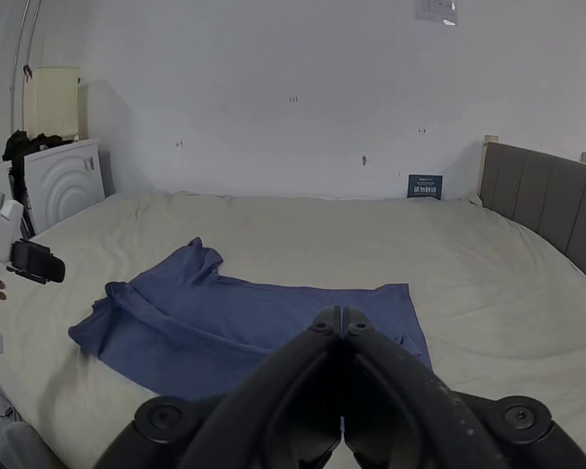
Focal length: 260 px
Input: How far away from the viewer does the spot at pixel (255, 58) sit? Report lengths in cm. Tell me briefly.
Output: 101.4 cm, roughly.
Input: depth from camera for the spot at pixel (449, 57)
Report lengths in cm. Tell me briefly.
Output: The depth is 82.0 cm.
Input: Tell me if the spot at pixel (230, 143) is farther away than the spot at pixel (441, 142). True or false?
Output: true
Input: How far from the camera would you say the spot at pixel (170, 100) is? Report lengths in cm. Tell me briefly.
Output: Estimated at 117.7 cm.
